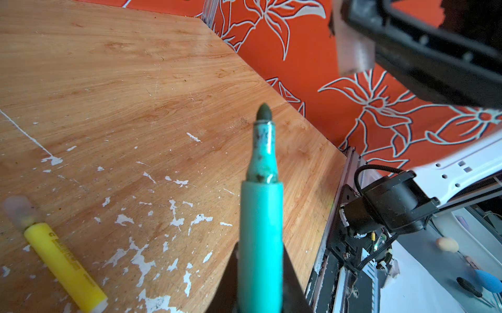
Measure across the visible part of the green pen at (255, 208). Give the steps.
True size ≈ 1.4 cm
Edge pixels: (240, 208), (282, 208)
Apparent size = 282 - 240 = 42 px
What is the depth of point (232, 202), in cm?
28.8
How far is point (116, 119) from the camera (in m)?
0.277
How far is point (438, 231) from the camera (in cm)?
56.4
